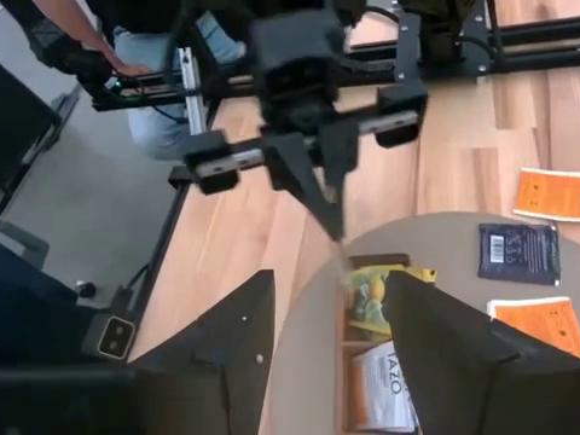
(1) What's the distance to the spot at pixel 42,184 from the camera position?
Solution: about 210.4 centimeters
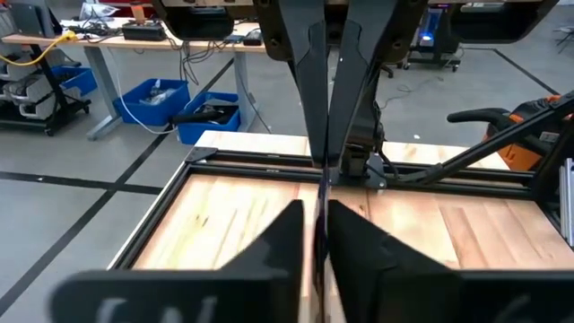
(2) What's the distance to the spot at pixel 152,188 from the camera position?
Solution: about 187.4 centimeters
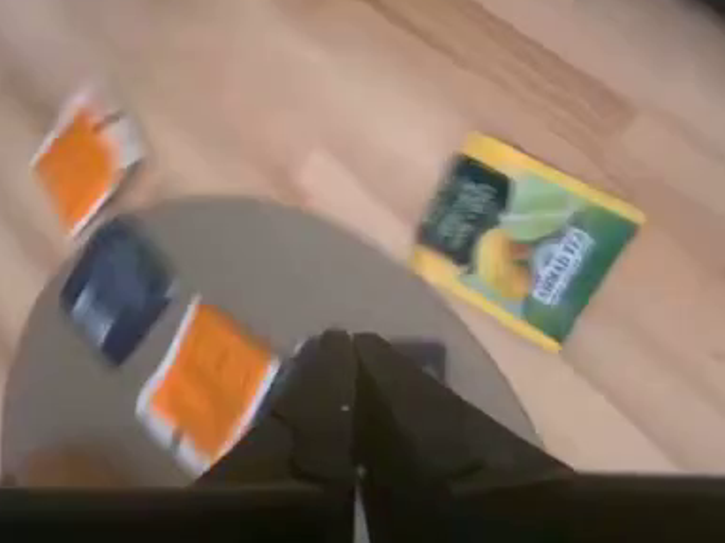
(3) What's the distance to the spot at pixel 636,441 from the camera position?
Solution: about 25.2 centimeters
